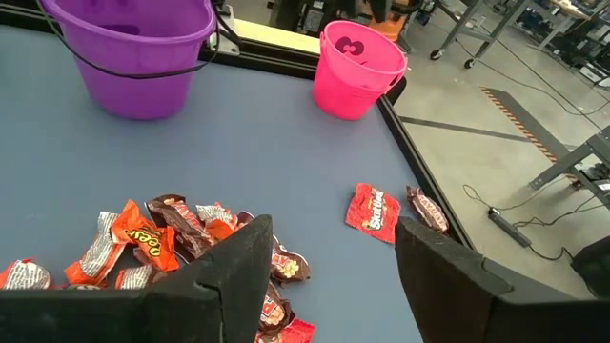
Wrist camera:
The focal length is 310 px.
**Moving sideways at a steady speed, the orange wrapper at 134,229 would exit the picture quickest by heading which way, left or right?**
left

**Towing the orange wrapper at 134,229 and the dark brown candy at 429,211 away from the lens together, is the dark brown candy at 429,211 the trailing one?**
no

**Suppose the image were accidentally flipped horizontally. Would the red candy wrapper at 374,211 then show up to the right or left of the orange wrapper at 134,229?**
left

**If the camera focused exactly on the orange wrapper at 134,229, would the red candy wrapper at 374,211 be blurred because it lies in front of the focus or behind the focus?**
behind the focus

